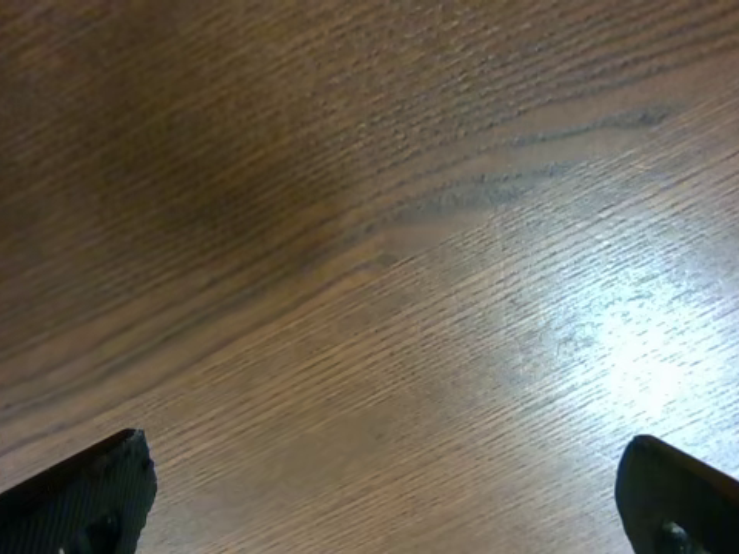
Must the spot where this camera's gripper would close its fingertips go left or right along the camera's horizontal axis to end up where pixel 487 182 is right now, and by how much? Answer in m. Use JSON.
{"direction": "right", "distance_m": 0.034}

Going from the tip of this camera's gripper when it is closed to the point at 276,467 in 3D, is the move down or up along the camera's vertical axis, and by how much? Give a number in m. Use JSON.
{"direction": "down", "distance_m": 0.032}

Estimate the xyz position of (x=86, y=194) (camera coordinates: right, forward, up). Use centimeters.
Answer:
(-8.3, 14.9, 2.4)

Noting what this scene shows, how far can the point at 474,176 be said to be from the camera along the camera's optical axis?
154 mm

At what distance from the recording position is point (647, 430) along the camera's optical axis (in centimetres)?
18.2

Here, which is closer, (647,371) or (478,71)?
(478,71)

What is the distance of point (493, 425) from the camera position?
0.18m

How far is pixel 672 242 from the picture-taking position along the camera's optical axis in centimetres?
16.4

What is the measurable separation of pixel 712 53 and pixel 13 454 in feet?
0.85

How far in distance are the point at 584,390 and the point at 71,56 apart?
192 millimetres

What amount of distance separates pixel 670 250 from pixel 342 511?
147 mm

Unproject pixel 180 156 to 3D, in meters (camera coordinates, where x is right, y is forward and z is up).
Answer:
(-0.055, 0.148, 0.035)

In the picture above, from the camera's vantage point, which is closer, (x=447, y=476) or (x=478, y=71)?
(x=478, y=71)

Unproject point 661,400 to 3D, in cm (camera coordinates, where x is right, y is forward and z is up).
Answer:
(10.7, 17.9, -4.6)

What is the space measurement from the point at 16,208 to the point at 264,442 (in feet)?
0.35

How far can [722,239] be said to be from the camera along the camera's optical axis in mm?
165

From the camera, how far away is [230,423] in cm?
17.0

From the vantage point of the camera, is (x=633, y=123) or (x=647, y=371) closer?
(x=633, y=123)

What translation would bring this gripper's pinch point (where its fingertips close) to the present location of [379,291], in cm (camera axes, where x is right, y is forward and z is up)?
(0.1, 6.7, 3.0)

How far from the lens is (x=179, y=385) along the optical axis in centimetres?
16.6

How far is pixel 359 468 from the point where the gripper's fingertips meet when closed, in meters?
0.09

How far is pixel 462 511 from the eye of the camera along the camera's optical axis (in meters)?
0.19

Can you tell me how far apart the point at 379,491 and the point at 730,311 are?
0.14m

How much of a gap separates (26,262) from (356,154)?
105mm

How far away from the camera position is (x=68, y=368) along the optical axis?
0.16 metres
